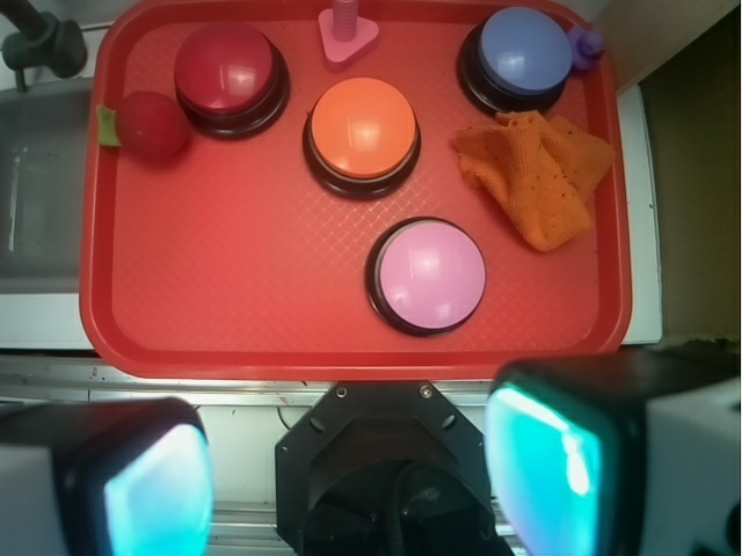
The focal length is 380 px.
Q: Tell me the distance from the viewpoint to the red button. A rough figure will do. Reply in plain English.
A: 10 in, roughly.
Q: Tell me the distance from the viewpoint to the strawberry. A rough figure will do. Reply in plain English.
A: 10 in, roughly.
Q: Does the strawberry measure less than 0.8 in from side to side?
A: no
